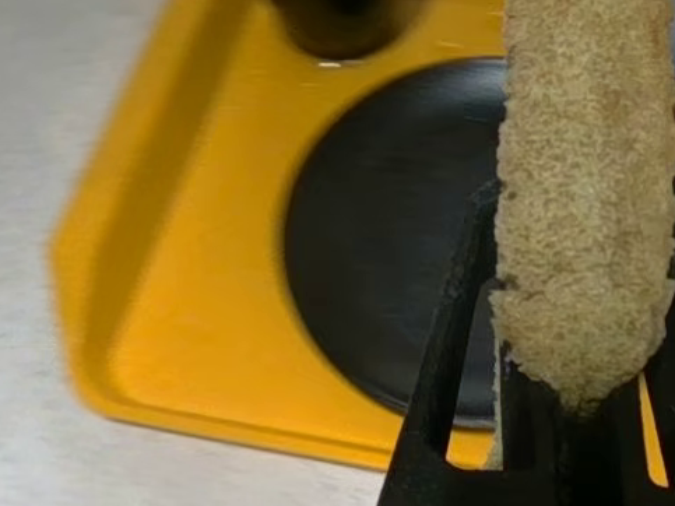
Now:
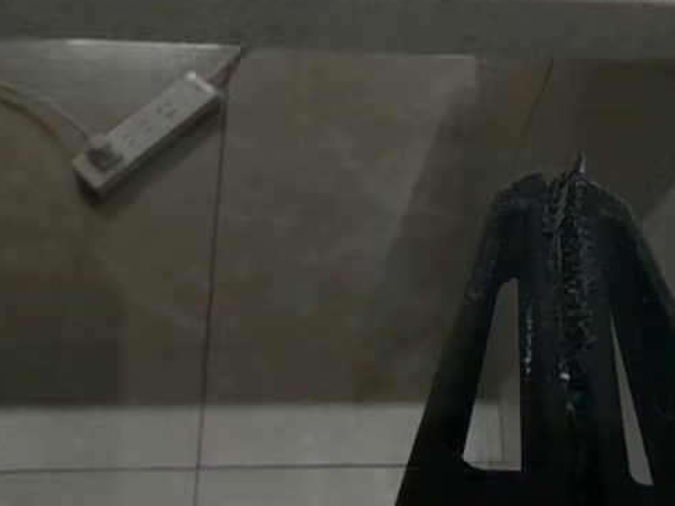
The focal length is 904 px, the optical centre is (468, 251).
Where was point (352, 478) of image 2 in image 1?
out of view
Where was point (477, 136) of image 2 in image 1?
out of view
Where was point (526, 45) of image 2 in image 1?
out of view
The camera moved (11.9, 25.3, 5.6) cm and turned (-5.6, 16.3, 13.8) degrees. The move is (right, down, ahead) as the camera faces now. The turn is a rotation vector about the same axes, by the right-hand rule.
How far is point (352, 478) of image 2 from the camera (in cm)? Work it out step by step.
In image 1: out of view, so can't triangulate
Estimated depth ≈ 106.0 cm
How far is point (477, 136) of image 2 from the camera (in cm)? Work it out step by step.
In image 1: out of view, so can't triangulate
Estimated depth ≈ 129.3 cm
